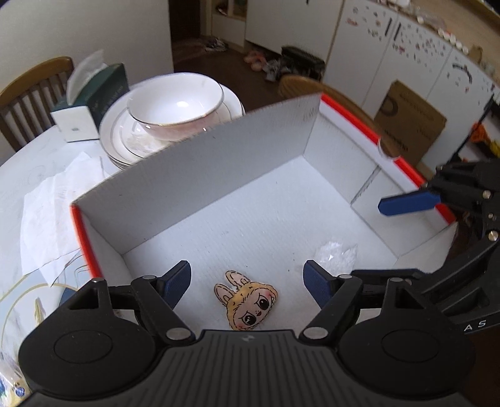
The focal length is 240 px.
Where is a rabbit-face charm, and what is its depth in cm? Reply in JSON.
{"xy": [247, 305], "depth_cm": 19.0}
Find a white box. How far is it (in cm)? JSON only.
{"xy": [200, 169], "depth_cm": 21.4}
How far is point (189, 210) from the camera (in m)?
0.252
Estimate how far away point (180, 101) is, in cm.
27.5
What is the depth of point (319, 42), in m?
1.445
